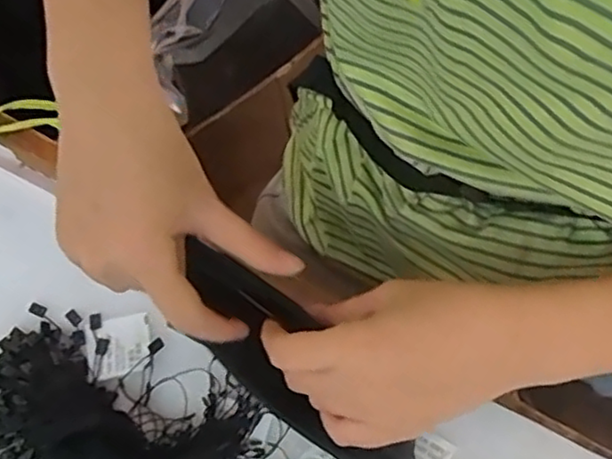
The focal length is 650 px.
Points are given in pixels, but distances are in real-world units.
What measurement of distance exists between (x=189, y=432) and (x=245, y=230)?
0.148 metres

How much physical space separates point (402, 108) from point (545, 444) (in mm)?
223

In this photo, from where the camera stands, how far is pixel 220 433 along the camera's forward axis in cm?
39.0

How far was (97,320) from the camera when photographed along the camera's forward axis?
43.6 cm

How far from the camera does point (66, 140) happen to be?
1.089ft

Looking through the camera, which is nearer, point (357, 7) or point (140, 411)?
point (357, 7)

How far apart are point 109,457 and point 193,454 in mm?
46

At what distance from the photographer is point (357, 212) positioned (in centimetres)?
42.7

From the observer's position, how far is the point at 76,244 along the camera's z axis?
1.019ft

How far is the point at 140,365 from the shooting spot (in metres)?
0.416

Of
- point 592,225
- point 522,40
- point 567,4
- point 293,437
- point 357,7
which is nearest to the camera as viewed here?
point 567,4

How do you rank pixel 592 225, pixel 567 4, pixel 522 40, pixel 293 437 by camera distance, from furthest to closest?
pixel 293 437 → pixel 592 225 → pixel 522 40 → pixel 567 4

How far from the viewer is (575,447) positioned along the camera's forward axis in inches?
15.04

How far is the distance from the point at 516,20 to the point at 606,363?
0.557 feet

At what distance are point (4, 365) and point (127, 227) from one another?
0.588ft

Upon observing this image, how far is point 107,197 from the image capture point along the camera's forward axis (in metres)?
0.304

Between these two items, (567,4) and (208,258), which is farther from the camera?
(208,258)

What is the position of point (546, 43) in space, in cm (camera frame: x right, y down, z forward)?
(9.2, -7.1, 24.7)

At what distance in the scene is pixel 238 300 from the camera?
364 millimetres

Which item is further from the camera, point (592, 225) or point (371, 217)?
point (371, 217)

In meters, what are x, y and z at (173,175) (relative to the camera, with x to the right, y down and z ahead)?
(-0.062, -0.025, 0.322)

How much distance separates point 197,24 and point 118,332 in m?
0.297

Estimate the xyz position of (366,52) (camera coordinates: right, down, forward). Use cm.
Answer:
(3.0, -8.5, 32.3)
